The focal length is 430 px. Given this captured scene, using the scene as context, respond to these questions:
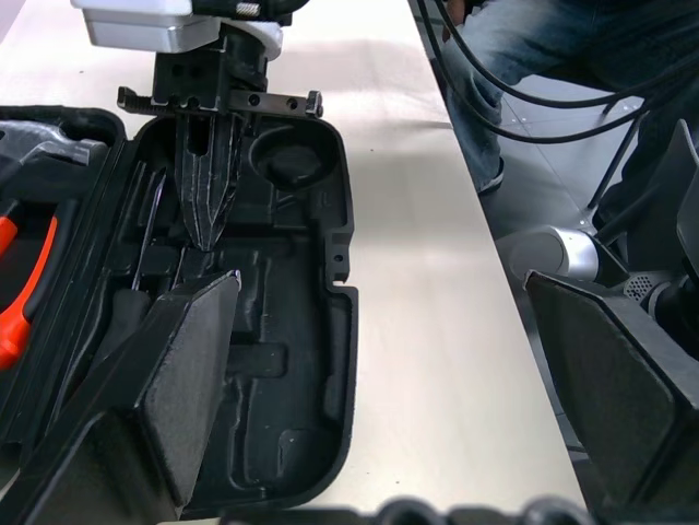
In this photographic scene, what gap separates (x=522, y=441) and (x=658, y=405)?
17.7 cm

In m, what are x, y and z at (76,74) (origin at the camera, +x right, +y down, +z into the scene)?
(-0.207, -0.146, 0.330)

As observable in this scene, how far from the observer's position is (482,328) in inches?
9.89

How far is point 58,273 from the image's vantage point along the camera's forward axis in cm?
22.3

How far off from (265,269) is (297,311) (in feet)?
0.102

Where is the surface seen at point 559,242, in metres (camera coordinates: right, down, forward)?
(0.216, -0.024, 0.441)

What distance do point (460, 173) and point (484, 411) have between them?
17.3 centimetres

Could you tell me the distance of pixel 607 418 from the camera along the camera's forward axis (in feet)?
0.237

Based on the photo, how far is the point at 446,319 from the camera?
0.827 feet

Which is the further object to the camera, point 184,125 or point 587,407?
point 184,125

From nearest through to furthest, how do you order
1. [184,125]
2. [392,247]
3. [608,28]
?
[184,125] < [392,247] < [608,28]

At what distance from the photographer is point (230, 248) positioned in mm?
247

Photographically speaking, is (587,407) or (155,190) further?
(155,190)

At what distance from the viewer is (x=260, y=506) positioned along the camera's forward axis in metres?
0.174

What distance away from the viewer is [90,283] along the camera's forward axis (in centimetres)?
21.8

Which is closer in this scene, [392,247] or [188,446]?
[188,446]

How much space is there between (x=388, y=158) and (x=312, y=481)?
0.224 metres

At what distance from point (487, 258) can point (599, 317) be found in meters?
0.209

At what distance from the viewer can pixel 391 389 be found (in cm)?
22.7

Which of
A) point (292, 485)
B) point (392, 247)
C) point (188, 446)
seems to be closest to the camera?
point (188, 446)

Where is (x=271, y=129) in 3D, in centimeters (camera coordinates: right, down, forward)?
(-5.2, -9.3, 29.7)

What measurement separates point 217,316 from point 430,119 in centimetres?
30.7

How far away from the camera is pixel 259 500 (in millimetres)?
176
